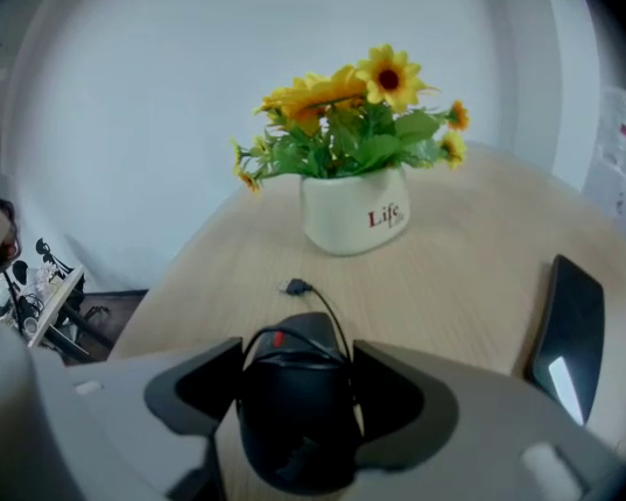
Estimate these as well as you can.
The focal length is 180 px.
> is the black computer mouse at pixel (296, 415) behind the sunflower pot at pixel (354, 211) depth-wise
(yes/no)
No
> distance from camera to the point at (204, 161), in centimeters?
65.5 cm
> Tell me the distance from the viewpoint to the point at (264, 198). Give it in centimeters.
36.6 cm
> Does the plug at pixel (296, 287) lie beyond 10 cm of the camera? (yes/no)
Yes
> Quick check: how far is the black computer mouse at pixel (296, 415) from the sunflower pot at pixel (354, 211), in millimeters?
154 mm
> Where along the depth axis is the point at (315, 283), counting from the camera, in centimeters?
16.0 cm
